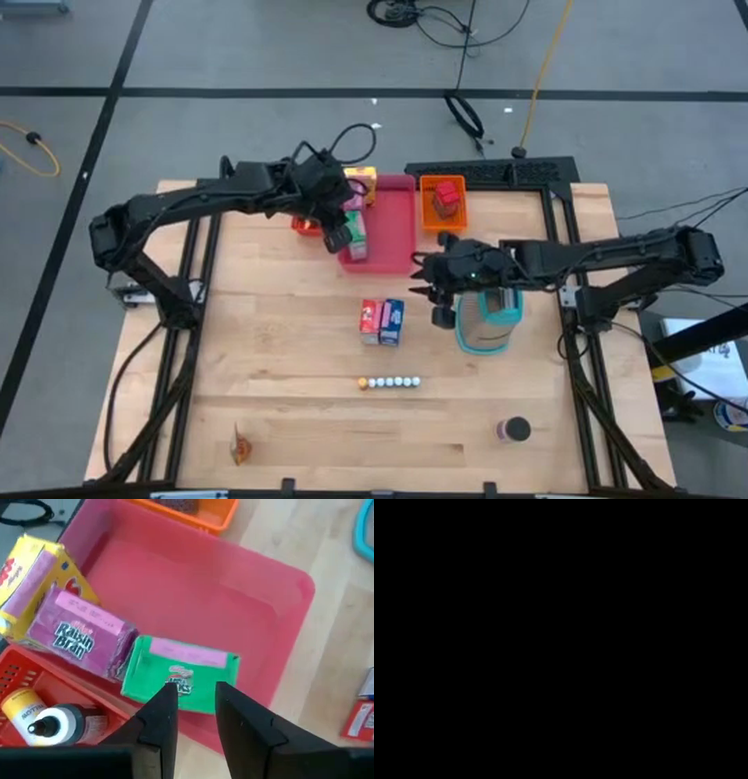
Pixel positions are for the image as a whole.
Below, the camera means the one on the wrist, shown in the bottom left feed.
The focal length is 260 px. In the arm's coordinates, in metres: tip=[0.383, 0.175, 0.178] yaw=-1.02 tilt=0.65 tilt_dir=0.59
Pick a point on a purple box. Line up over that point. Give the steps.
Purple box: pixel (76, 638)
Spot straight below the gripper: (189, 703)
Error right in the picture ≈ -0.077 m
Error up in the picture ≈ 0.044 m
Picture right, in the arm's axes = (cos(yaw), sin(yaw)) = (cos(-1.02), sin(-1.02)) = (0.523, -0.852)
Picture up, in the arm's axes = (-sin(yaw), cos(yaw)) = (0.852, 0.523)
Move = error right · picture right + error up · picture up = -0.077 · (0.523, -0.852) + 0.044 · (0.852, 0.523) = (-0.003, 0.089) m
Target = tip + move = (0.383, 0.175) + (-0.003, 0.089) = (0.380, 0.264) m
Distance to move = √((-0.003)² + 0.089²) = 0.089 m
Lined up to begin with (within 0.02 m)? 0.089 ≥ 0.02, so no
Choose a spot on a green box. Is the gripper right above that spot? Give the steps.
Green box: pixel (180, 670)
Spot straight below the gripper: (189, 703)
Error right in the picture ≈ -0.005 m
Error up in the picture ≈ 0.022 m
Picture right, in the arm's axes = (cos(yaw), sin(yaw)) = (cos(-1.02), sin(-1.02)) = (0.523, -0.852)
Picture up, in the arm's axes = (-sin(yaw), cos(yaw)) = (0.852, 0.523)
Move = error right · picture right + error up · picture up = -0.005 · (0.523, -0.852) + 0.022 · (0.852, 0.523) = (0.016, 0.016) m
Target = tip + move = (0.383, 0.175) + (0.016, 0.016) = (0.399, 0.191) m
Distance to move = √(0.016² + 0.016²) = 0.023 m
Lined up (within 0.02 m)? 0.023 ≥ 0.02, so no
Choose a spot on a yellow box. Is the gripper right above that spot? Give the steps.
Yellow box: pixel (25, 582)
Spot straight below the gripper: (189, 703)
Error right in the picture ≈ -0.114 m
Error up in the picture ≈ 0.083 m
Picture right, in the arm's axes = (cos(yaw), sin(yaw)) = (cos(-1.02), sin(-1.02)) = (0.523, -0.852)
Picture up, in the arm's axes = (-sin(yaw), cos(yaw)) = (0.852, 0.523)
Move = error right · picture right + error up · picture up = -0.114 · (0.523, -0.852) + 0.083 · (0.852, 0.523) = (0.011, 0.141) m
Target = tip + move = (0.383, 0.175) + (0.011, 0.141) = (0.394, 0.316) m
Distance to move = √(0.011² + 0.141²) = 0.141 m
Lined up (within 0.02 m)? 0.141 ≥ 0.02, so no
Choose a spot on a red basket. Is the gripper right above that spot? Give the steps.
Red basket: pixel (1, 715)
Spot straight below the gripper: (189, 703)
Error right in the picture ≈ -0.195 m
Error up in the picture ≈ -0.004 m
Picture right, in the arm's axes = (cos(yaw), sin(yaw)) = (cos(-1.02), sin(-1.02)) = (0.523, -0.852)
Picture up, in the arm's axes = (-sin(yaw), cos(yaw)) = (0.852, 0.523)
Move = error right · picture right + error up · picture up = -0.195 · (0.523, -0.852) + (-0.004) · (0.852, 0.523) = (-0.105, 0.164) m
Target = tip + move = (0.383, 0.175) + (-0.105, 0.164) = (0.278, 0.339) m
Distance to move = √((-0.105)² + 0.164²) = 0.195 m
Lined up (within 0.02 m)? 0.195 ≥ 0.02, so no
